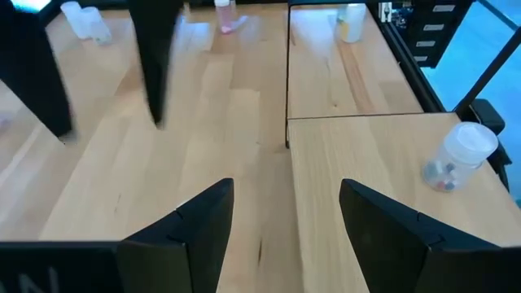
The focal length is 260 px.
gripper to the white cap seen at x=470, y=142: go left or go right?

Right.

In this picture, how far from the camera is the white cap seen at x=470, y=142, in cm? Round it.

About 21 cm.

